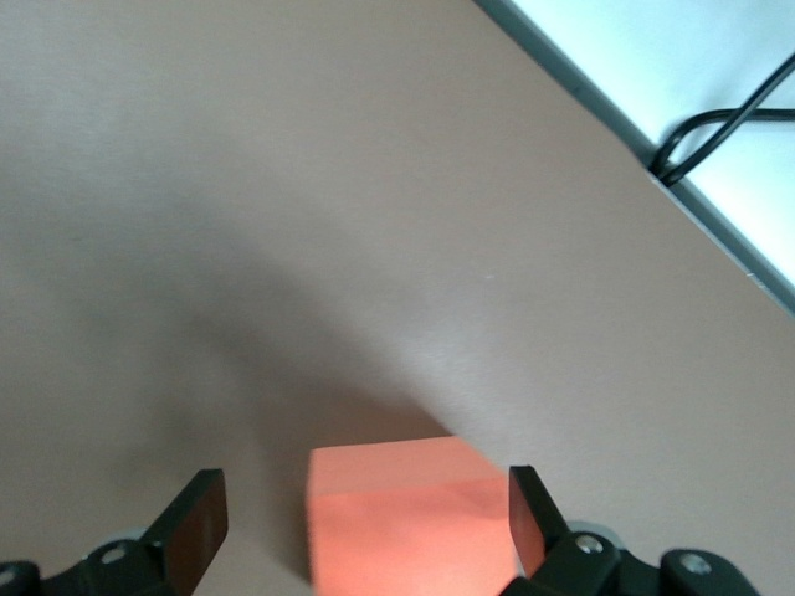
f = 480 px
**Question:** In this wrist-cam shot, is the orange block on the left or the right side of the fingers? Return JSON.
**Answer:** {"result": "right"}

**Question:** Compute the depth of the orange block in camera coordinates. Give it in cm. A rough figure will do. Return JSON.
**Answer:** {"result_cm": 14}

